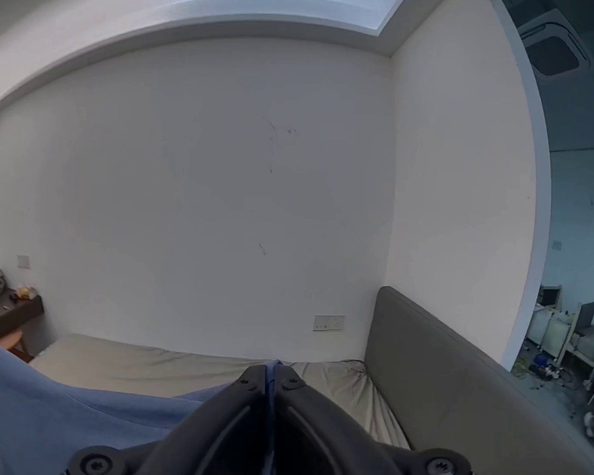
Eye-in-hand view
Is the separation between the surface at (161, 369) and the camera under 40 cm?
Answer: no
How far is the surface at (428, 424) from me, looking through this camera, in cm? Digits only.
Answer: 62.0
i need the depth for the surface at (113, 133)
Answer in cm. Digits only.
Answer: 104.8
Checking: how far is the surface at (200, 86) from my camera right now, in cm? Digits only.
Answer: 108.5
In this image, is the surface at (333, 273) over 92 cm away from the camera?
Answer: yes
